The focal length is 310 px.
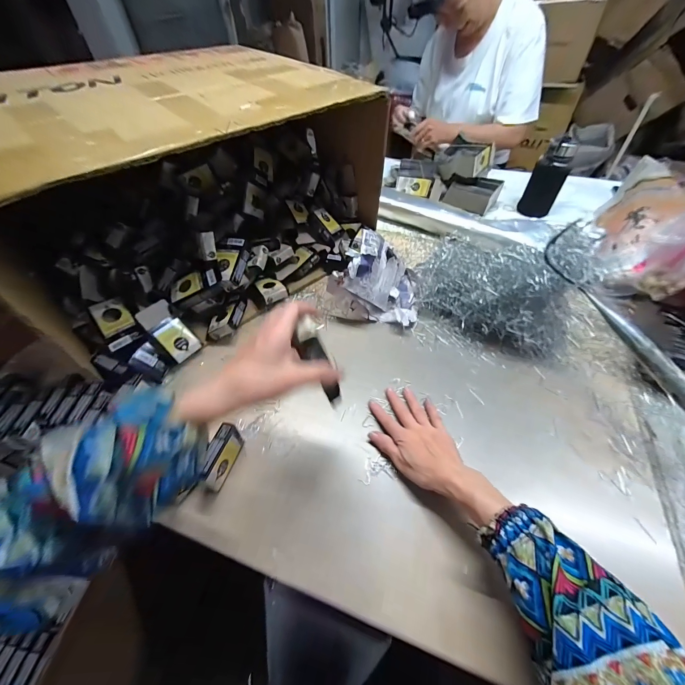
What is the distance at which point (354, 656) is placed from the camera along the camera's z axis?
0.341 m

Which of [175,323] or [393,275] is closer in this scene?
[175,323]

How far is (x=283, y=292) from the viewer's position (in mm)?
602

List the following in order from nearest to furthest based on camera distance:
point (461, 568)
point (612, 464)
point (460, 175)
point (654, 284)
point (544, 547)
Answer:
1. point (544, 547)
2. point (461, 568)
3. point (612, 464)
4. point (654, 284)
5. point (460, 175)

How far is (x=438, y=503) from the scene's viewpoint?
1.276ft

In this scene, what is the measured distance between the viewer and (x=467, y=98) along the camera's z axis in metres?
1.013

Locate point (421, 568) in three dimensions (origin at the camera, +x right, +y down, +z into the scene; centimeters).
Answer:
(9.2, 26.5, 35.9)

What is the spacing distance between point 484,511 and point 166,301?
54.7 centimetres

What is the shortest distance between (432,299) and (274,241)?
0.333 m

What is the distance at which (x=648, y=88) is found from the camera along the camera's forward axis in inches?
64.31

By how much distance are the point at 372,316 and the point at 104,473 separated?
46.5 cm

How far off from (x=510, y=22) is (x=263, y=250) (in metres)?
1.025

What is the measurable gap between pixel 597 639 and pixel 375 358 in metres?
0.402

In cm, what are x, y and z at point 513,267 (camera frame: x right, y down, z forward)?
(26.8, -11.7, 48.0)

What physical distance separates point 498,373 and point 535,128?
1954 mm

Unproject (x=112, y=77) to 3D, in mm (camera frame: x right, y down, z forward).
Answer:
(-369, -424, 490)

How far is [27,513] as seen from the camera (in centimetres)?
20.0

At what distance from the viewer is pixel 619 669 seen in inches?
8.32

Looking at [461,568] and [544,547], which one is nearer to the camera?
[544,547]

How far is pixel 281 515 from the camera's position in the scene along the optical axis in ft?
1.285

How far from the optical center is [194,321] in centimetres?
57.3

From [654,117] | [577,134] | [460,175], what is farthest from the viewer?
[577,134]
